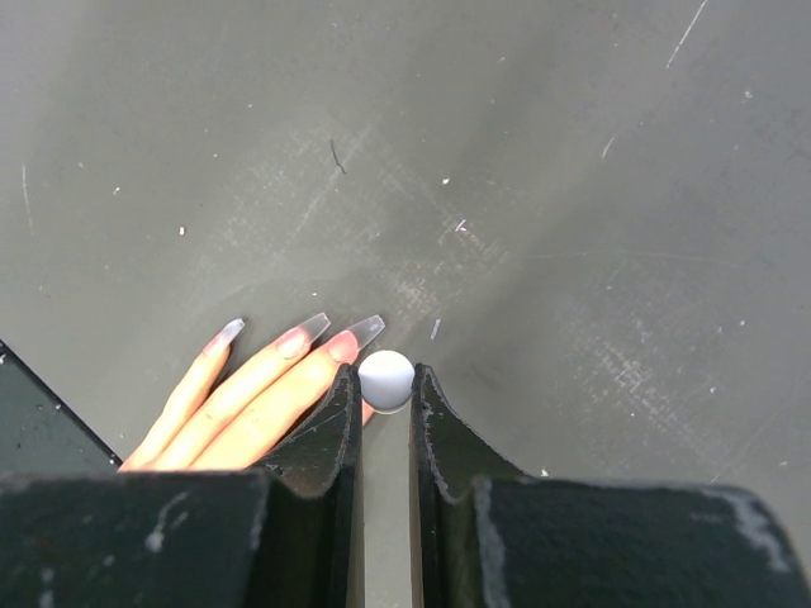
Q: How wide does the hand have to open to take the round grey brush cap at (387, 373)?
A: approx. 1.3 centimetres
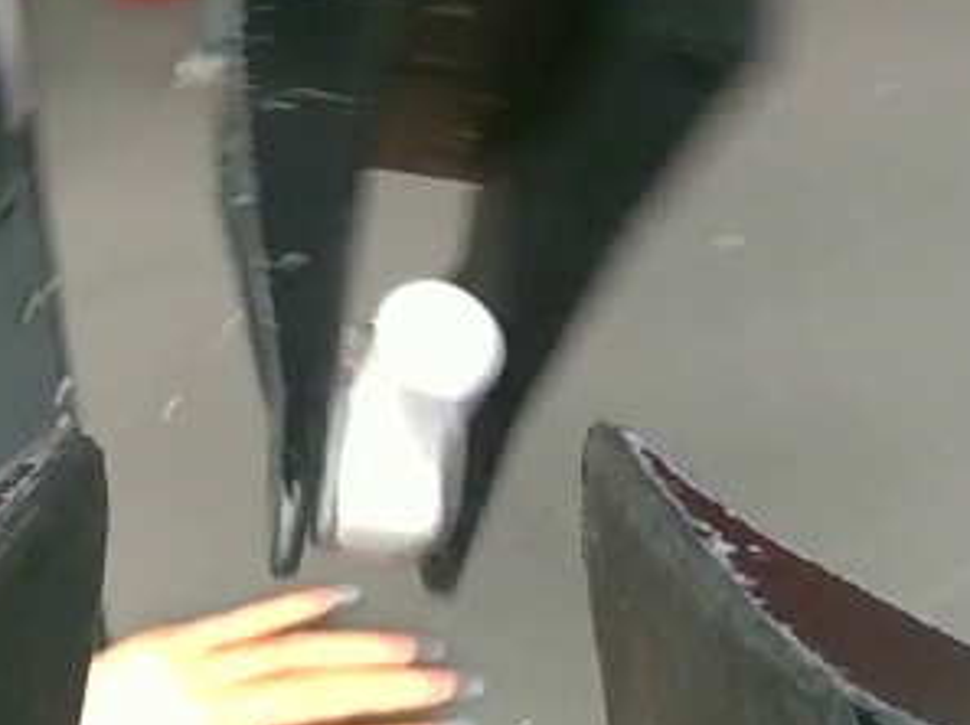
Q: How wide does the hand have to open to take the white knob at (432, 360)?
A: approx. 1.9 centimetres
